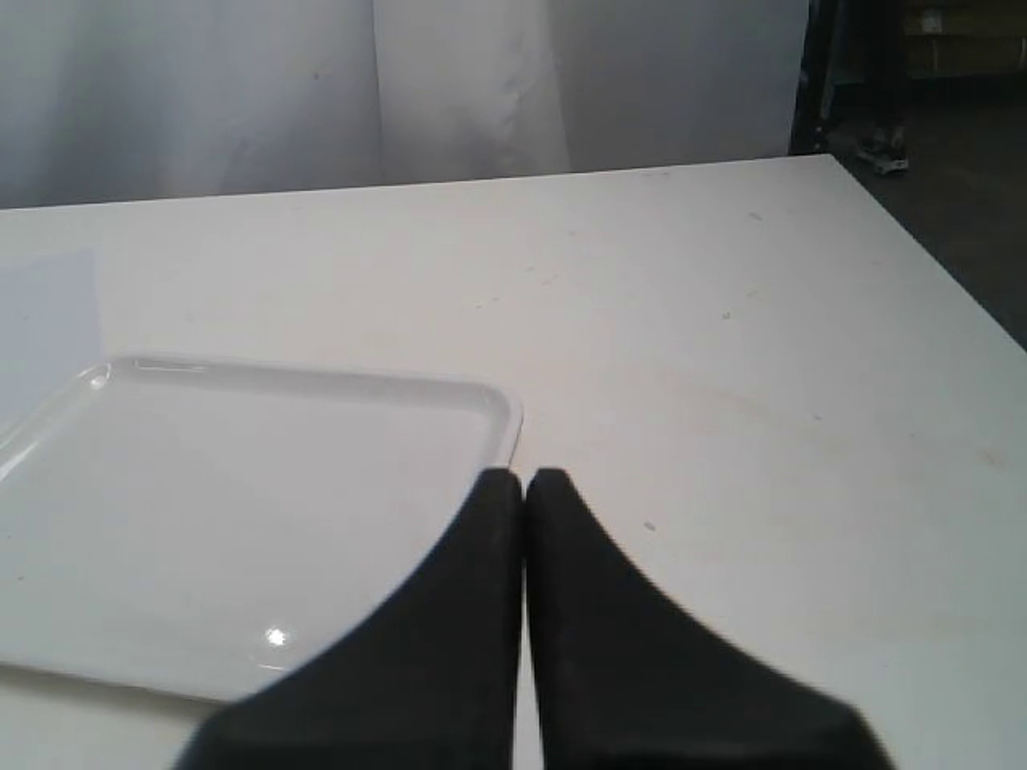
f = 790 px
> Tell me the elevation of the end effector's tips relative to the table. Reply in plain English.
The tips are 169 mm up.
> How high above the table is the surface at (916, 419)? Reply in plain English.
Its height is 0 mm.
